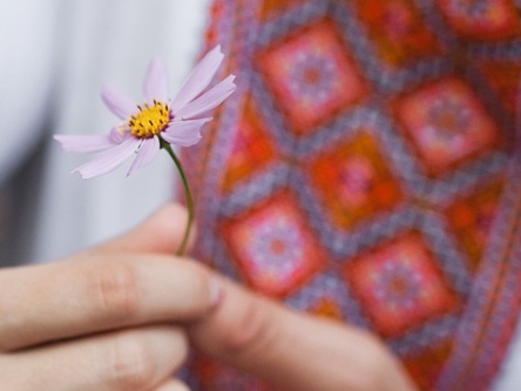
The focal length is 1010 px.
1. Work out how far the pink flower at (153,118) is from the camera's viewpoint.
288 millimeters
2. Okay, and how long is the pink flower at (153,118)?
53 millimeters
